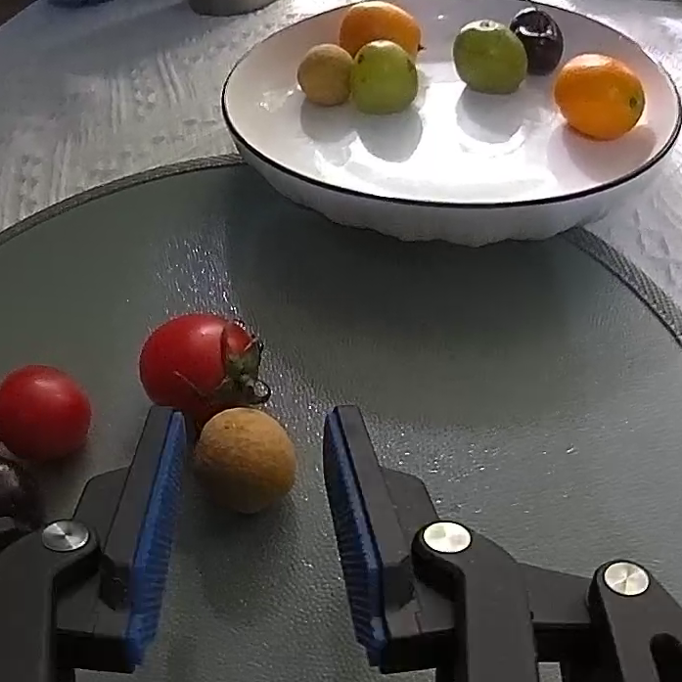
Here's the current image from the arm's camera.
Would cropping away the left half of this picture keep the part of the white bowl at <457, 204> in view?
Yes.
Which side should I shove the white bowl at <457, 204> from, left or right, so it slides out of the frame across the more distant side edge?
Right.
